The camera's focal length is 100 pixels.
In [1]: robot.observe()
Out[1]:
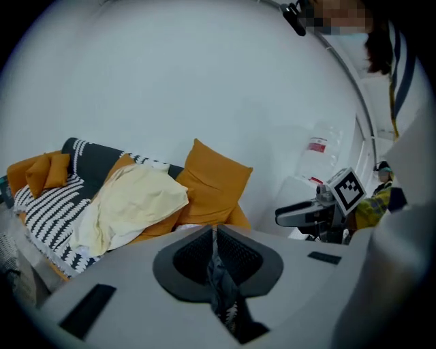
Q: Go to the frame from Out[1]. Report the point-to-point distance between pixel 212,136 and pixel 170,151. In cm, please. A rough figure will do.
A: 29
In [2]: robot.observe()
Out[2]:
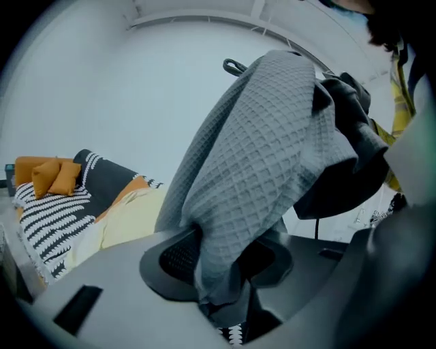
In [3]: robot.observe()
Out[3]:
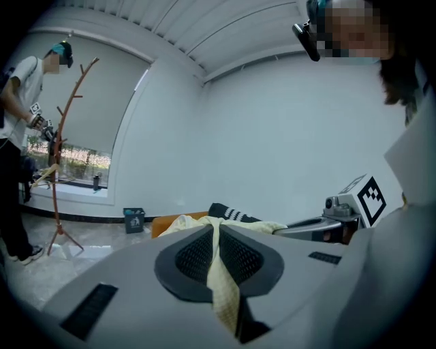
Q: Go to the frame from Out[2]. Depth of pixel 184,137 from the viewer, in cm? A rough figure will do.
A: 61
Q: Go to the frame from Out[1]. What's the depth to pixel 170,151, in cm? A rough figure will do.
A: 62
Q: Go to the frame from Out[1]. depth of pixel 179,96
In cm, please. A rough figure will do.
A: 53
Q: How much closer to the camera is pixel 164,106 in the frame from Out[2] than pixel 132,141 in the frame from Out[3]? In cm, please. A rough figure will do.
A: 49
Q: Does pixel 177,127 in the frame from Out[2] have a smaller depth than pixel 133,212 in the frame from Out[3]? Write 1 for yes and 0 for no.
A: 1
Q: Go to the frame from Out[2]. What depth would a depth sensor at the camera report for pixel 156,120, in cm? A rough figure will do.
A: 60
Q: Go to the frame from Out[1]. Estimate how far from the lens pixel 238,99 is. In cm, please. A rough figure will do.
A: 57
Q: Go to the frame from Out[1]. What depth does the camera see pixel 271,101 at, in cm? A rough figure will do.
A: 58
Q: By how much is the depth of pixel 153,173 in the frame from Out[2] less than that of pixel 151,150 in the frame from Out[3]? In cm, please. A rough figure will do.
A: 66
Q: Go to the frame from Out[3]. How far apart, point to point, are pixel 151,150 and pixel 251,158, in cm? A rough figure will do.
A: 129
